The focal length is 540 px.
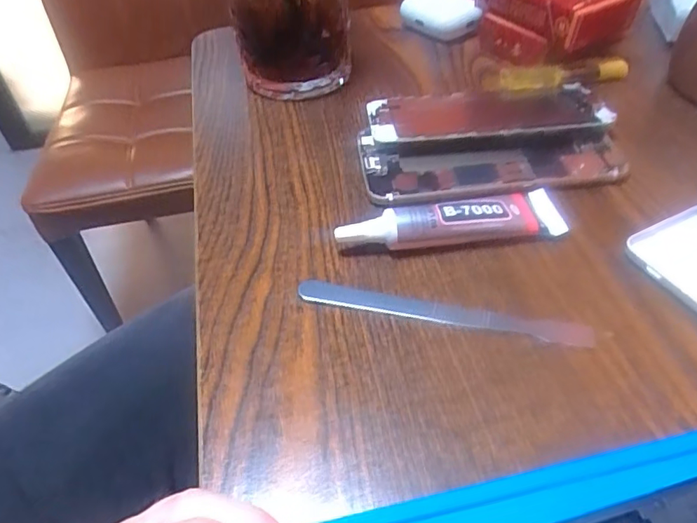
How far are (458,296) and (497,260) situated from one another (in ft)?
0.091

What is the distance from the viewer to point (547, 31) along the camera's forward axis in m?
0.340

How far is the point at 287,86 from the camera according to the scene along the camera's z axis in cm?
35.6

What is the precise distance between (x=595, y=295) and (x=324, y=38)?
22.2 cm

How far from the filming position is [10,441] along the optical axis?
37.7cm

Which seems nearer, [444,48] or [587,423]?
[587,423]

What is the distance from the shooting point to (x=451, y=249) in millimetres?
247

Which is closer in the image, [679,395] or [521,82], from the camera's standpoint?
[679,395]

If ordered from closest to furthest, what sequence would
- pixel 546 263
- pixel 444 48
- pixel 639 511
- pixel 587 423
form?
pixel 639 511
pixel 587 423
pixel 546 263
pixel 444 48

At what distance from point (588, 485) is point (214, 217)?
7.97 inches

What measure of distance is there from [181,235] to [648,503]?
1313mm

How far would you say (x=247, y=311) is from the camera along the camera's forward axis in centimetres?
23.2

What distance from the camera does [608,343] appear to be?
210 mm

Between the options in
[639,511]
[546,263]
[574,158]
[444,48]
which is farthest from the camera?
[444,48]

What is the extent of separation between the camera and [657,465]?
0.574ft

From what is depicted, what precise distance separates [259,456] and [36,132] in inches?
73.02

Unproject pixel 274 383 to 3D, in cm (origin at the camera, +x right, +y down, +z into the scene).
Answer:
(-2.8, 4.7, 20.6)

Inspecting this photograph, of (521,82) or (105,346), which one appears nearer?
(521,82)

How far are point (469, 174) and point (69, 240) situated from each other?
2.524 ft

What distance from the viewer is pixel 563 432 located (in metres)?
0.187

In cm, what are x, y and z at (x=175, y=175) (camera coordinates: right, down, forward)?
(-27.0, -13.4, 84.1)

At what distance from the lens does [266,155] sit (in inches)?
12.48

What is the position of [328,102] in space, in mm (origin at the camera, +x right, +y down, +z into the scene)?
(-13, -105, 356)
